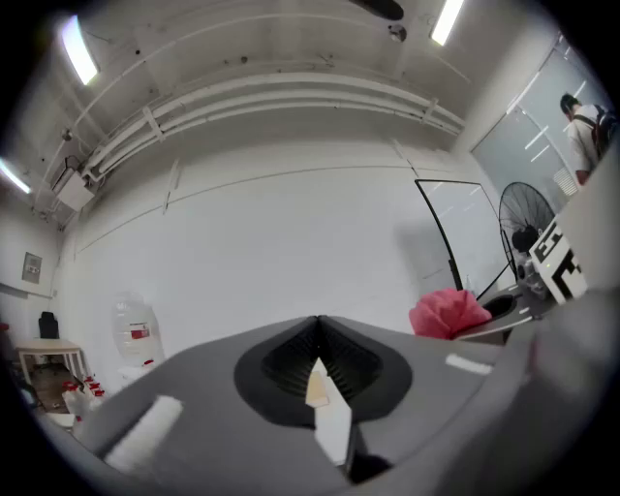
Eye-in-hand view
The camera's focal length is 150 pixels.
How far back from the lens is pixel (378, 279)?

approx. 899 millimeters

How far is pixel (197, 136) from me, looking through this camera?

approx. 1273 millimeters

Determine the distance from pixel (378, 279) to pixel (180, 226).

approx. 1502 millimeters

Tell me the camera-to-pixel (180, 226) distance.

approx. 907 millimeters

